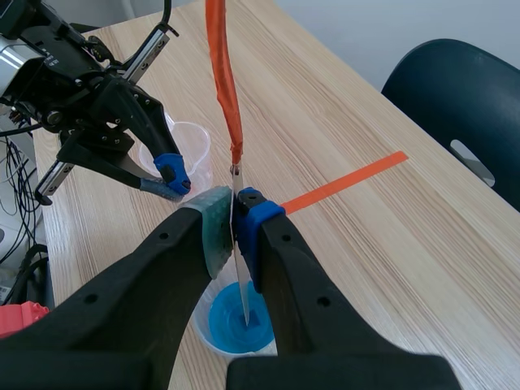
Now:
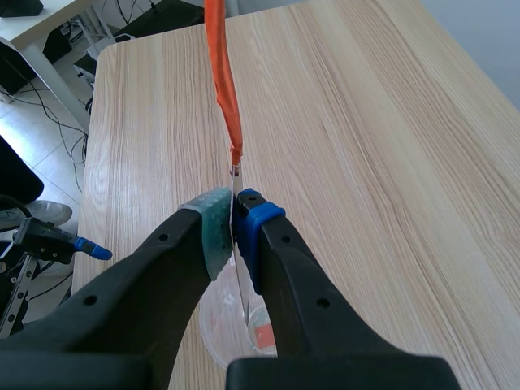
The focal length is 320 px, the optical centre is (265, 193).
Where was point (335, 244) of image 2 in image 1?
[226, 136]
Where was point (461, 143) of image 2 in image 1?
[299, 70]
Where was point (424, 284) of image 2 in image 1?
[283, 144]
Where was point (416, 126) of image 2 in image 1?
[270, 66]
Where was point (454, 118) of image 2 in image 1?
[293, 58]
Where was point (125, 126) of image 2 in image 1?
hidden
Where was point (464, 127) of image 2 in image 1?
[299, 61]
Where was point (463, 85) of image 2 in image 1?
[297, 39]
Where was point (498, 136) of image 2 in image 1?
[320, 63]
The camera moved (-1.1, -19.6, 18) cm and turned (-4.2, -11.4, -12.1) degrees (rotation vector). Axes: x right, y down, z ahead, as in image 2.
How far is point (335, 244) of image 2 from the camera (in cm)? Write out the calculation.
In image 1: (226, 136)
Lens distortion: small
Without the rotation = (226, 136) rotated by (4.2, 11.4, 12.1) degrees = (305, 111)
Disparity in y = 111 - 244 = -133 px
Pixels from centre = 111 - 193 = -82 px
Depth = (focal length * move down - pixels from centre * move ahead) / disparity = (320 * (-19.6) - (-82) * 18) / (-133) = (-6272 - (-1476)) / (-133) = -4796 / (-133) = 36.1 cm
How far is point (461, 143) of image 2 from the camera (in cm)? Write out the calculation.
In image 1: (299, 70)
Lens distortion: small
Without the rotation = (299, 70) rotated by (4.2, 11.4, 12.1) degrees = (398, 53)
Disparity in y = 53 - 143 = -90 px
Pixels from centre = 53 - 193 = -140 px
Depth = (focal length * move down - pixels from centre * move ahead) / disparity = (320 * (-19.6) - (-140) * 18) / (-90) = (-6272 - (-2520)) / (-90) = -3752 / (-90) = 41.7 cm
